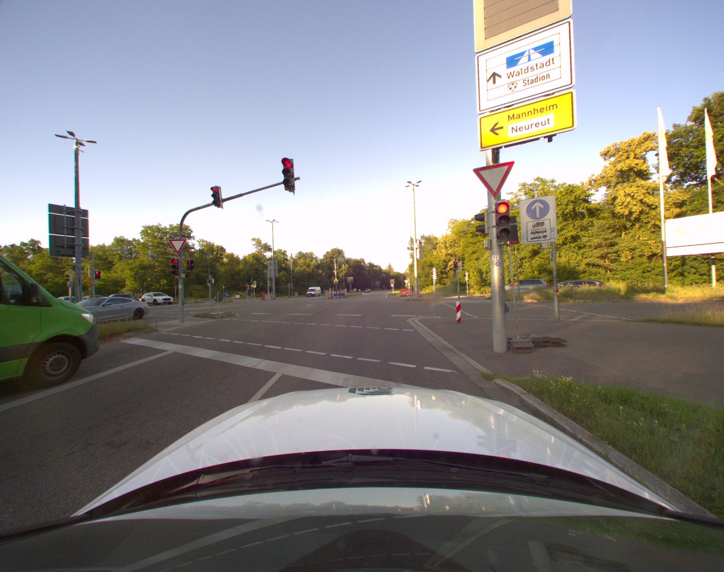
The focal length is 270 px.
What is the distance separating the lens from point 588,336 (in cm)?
689

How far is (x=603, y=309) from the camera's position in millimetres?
12416

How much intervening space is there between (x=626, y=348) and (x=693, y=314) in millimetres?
5361

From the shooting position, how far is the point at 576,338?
673cm

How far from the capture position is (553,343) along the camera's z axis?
238 inches

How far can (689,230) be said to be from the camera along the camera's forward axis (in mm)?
15234

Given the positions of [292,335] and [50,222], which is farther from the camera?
[50,222]

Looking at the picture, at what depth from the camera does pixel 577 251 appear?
36.4 metres

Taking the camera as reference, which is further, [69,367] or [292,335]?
[292,335]

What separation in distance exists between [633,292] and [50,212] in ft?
136

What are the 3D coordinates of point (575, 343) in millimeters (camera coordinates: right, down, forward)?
(4719, 1324, 6138)

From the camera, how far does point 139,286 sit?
6360 centimetres

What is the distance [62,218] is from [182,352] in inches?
1036

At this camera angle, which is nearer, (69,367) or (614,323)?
(69,367)

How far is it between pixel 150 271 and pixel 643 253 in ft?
293

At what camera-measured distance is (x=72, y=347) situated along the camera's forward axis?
183 inches

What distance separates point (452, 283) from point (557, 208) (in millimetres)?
53149

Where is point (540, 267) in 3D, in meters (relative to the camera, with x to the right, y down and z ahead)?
(23.50, -2.21, 36.73)

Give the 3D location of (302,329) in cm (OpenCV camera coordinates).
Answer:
(-233, 159, 971)

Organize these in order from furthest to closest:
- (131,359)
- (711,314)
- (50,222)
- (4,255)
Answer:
(50,222) > (711,314) > (131,359) > (4,255)

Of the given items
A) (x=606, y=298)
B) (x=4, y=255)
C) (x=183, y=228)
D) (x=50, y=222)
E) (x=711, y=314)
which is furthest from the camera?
(x=183, y=228)

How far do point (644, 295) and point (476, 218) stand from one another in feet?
52.5

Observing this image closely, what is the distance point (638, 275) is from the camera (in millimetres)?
31898
